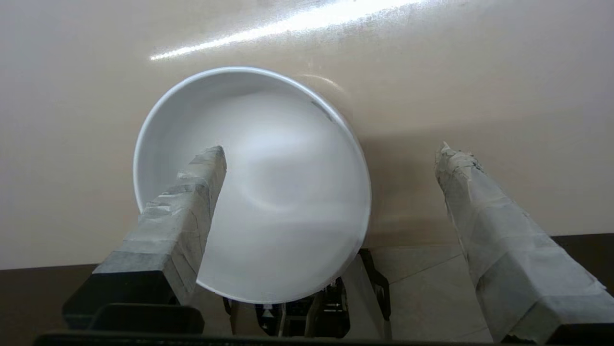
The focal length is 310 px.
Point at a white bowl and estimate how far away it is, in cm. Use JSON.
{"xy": [293, 209], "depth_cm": 19.4}
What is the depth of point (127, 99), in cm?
20.2
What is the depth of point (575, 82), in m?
0.156
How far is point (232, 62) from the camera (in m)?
0.184
